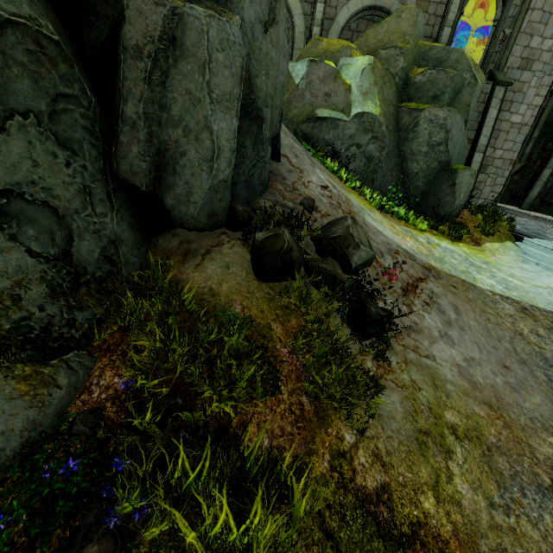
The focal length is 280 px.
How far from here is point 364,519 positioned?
255cm

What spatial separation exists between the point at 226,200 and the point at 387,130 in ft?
27.6

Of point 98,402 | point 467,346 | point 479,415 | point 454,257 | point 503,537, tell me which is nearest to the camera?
point 98,402

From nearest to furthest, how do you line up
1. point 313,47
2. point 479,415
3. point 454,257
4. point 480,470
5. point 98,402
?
1. point 98,402
2. point 480,470
3. point 479,415
4. point 454,257
5. point 313,47

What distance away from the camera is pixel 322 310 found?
392 centimetres

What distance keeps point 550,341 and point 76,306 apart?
28.5 feet

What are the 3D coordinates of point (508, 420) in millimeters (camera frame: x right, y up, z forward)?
(3279, -2033, 3908)

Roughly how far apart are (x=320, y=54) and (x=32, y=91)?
35.3ft

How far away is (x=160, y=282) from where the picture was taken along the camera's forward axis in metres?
3.30

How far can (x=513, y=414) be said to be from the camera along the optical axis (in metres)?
4.04

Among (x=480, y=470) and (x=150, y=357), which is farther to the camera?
(x=480, y=470)

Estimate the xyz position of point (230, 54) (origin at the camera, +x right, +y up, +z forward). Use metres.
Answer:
(-0.58, 2.79, 3.48)

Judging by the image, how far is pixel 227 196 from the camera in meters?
3.99

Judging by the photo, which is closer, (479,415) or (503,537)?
(503,537)

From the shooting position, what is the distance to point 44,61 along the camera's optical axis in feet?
9.34

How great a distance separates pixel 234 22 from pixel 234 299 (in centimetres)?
370

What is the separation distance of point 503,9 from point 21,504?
20596mm

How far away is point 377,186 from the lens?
32.8ft

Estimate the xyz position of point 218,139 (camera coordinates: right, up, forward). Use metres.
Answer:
(-0.76, 1.78, 3.58)

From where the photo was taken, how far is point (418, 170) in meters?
10.9

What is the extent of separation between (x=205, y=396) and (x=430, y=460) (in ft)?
8.86

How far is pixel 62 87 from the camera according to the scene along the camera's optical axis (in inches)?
120

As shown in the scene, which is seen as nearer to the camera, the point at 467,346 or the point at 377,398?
the point at 377,398
